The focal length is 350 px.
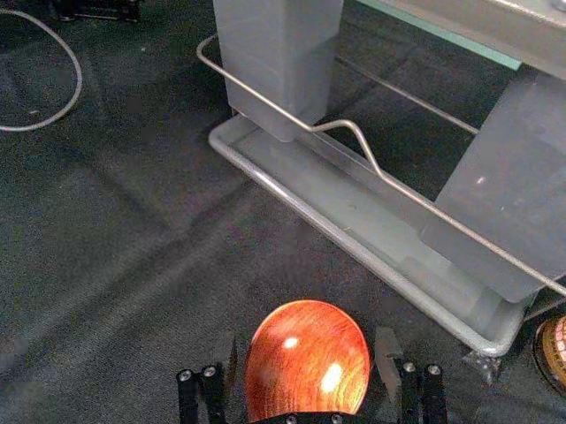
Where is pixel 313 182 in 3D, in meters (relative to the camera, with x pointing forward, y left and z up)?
(0.251, -0.022, 0.022)

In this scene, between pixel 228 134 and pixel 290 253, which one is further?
pixel 228 134

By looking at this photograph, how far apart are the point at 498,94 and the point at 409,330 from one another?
0.264m

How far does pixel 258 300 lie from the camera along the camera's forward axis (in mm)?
209

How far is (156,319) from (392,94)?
0.279 metres

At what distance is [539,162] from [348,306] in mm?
126

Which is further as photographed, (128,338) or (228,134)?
(228,134)

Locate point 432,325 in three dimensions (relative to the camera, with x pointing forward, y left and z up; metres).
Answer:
(0.201, -0.087, -0.066)

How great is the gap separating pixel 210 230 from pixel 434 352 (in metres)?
0.154

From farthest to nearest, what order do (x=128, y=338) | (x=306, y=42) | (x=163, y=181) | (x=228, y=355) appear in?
(x=163, y=181), (x=128, y=338), (x=306, y=42), (x=228, y=355)

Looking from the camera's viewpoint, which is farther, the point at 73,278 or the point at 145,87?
the point at 145,87

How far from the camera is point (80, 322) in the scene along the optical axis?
7.83 inches

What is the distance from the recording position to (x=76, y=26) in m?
0.363

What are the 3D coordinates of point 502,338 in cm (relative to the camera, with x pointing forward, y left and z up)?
(17.9, -11.4, -6.6)

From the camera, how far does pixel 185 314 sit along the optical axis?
0.666 feet

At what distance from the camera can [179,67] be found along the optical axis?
0.330 m

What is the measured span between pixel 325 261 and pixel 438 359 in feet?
0.273

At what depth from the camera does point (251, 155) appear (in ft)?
0.849

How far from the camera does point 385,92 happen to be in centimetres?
33.0

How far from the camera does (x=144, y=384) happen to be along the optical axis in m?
0.183

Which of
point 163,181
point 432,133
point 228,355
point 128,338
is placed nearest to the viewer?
point 228,355

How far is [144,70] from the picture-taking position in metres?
0.326

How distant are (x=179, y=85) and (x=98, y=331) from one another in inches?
8.65
